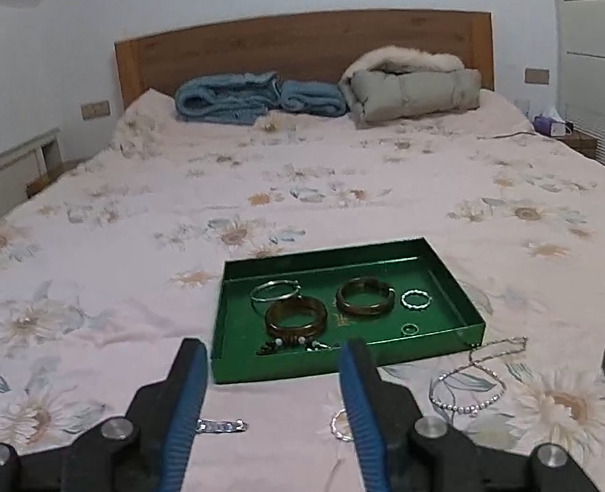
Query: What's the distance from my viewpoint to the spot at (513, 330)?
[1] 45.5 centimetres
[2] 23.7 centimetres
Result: 1
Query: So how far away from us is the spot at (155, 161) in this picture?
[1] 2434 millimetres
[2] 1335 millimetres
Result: 2
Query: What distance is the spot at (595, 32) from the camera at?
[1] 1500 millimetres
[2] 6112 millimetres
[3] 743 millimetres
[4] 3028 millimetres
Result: 1
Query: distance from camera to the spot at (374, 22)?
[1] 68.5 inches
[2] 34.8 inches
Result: 1
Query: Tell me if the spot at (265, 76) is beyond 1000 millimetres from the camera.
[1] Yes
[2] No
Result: 1
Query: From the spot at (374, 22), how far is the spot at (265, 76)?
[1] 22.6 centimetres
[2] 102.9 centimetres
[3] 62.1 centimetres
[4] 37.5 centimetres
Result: 3
